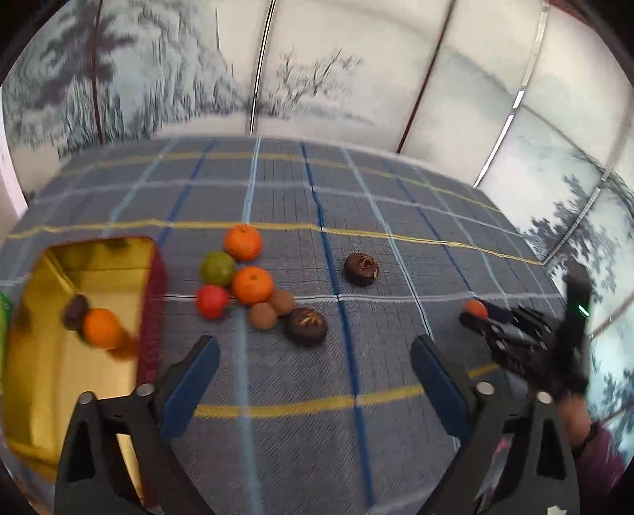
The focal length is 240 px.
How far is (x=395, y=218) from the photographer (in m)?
0.392

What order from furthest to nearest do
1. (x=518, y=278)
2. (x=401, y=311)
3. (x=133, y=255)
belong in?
(x=518, y=278)
(x=401, y=311)
(x=133, y=255)

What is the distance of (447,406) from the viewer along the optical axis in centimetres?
7.0

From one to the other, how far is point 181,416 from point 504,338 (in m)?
0.257

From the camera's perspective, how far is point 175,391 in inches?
2.60

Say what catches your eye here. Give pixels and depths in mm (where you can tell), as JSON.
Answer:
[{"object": "red toffee tin", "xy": [157, 300], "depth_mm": 186}, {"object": "dark fruit", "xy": [75, 307]}, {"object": "sleeve", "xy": [594, 455]}, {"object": "red fruit", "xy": [475, 308], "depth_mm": 232}, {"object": "green fruit", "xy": [217, 269], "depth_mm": 215}]

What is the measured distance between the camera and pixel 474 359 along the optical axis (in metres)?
0.239

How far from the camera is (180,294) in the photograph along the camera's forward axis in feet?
0.722

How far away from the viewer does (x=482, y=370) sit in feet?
0.752

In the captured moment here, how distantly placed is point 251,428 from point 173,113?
2.454ft

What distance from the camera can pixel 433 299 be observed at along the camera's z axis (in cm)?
28.9

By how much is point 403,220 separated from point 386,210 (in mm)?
33

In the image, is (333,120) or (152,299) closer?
(152,299)

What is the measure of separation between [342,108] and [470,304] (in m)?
0.653

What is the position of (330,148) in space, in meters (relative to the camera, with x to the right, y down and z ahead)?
(0.036, -0.296, 0.546)

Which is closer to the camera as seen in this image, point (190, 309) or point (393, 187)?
point (190, 309)

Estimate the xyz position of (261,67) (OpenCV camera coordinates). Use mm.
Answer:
(-148, -548, 482)

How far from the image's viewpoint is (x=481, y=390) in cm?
6.3
